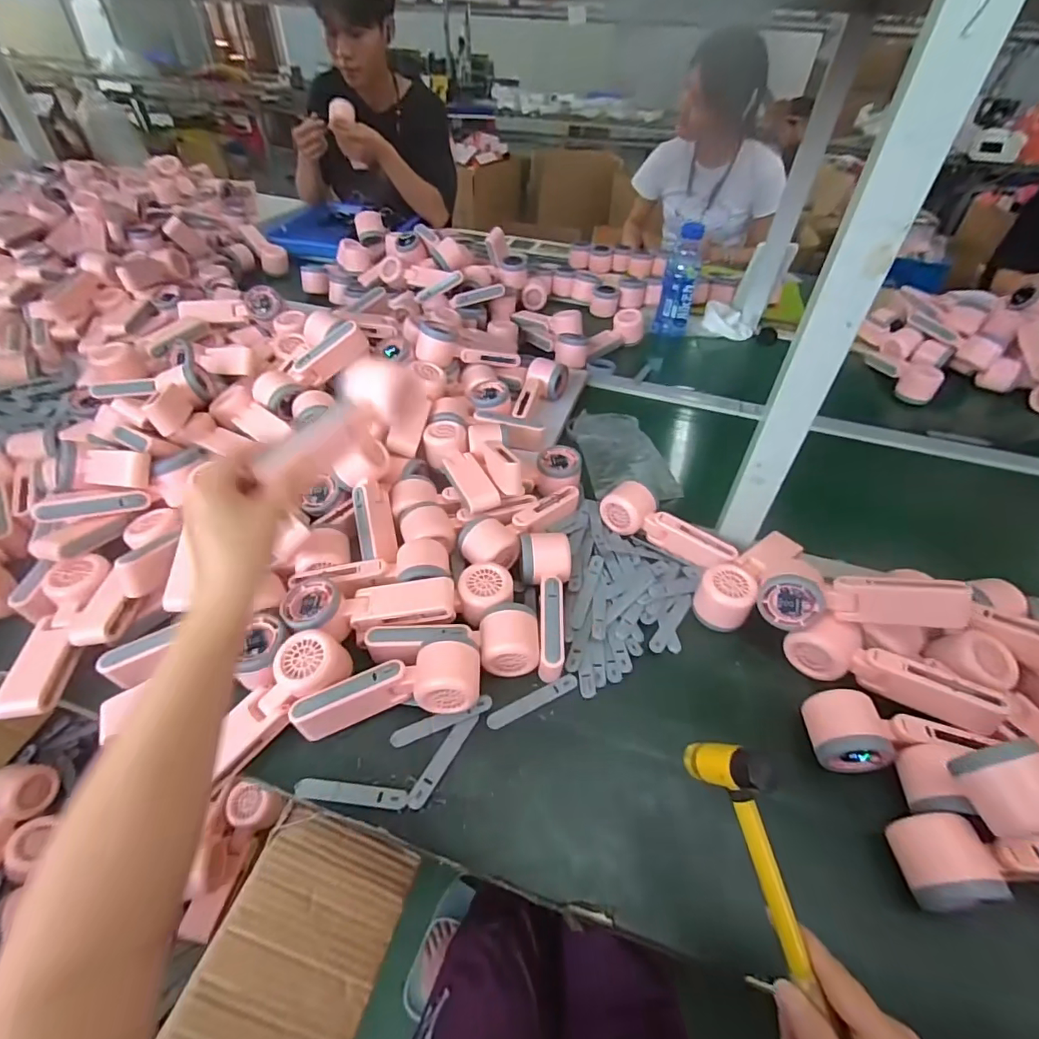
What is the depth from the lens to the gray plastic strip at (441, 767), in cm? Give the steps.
Edge pixels: (472, 714), (411, 810)
Real span across the view: about 10.1 cm
Span in pixels = sqrt((472 - 411)^2 + (810 - 714)^2) = 114 px
Focal length: about 500 px
Depth = focal length * real span / span in pixels = 500 * 10.1 / 114 = 44.3 cm
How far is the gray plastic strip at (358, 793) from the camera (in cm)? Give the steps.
Edge pixels: (294, 788), (408, 801)
Real span across the view: about 9.8 cm
Span in pixels = sqrt((408 - 294)^2 + (801 - 788)^2) = 115 px
Depth = focal length * real span / span in pixels = 500 * 9.8 / 115 = 42.6 cm
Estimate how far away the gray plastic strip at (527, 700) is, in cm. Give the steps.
Edge pixels: (487, 726), (577, 678)
Real span across the view: about 9.9 cm
Span in pixels = sqrt((577 - 487)^2 + (726 - 678)^2) = 102 px
Depth = focal length * real span / span in pixels = 500 * 9.9 / 102 = 48.5 cm
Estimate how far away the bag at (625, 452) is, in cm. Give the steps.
Edge pixels: (572, 421), (682, 497)
Real span across the view: about 20.0 cm
Span in pixels = sqrt((682 - 572)^2 + (497 - 421)^2) = 134 px
Depth = focal length * real span / span in pixels = 500 * 20.0 / 134 = 74.6 cm
